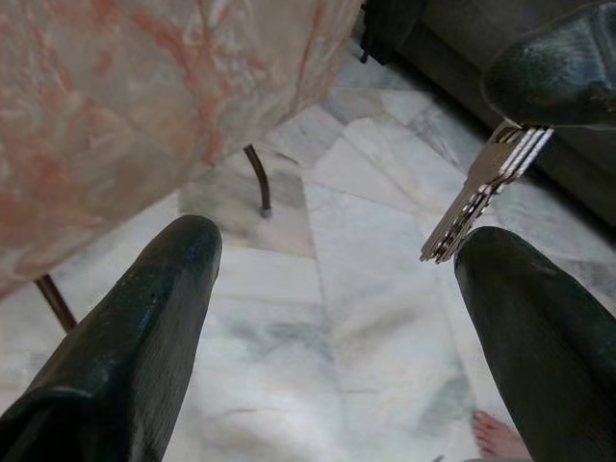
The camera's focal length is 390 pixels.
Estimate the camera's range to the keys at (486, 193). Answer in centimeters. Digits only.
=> 11.0
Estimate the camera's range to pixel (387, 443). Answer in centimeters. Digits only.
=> 78.9
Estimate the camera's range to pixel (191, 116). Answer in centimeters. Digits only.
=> 54.3
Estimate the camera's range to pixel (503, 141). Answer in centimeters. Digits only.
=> 11.3
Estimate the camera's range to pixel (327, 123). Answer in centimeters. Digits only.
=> 117.1
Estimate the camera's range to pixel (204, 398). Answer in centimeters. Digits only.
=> 72.8
